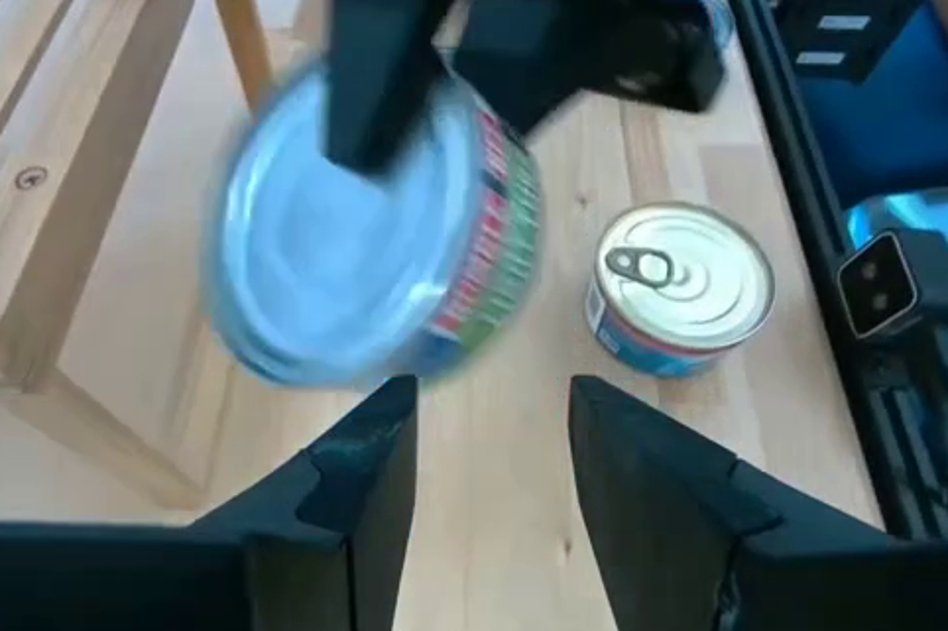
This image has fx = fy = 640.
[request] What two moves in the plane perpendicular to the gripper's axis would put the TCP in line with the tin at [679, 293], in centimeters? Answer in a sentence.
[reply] Go 11.4 centimetres right and 4.8 centimetres down.
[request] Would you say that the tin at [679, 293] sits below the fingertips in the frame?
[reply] No.
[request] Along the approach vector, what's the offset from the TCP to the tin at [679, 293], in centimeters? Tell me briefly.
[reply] Roughly 19.1 centimetres ahead of the tips.
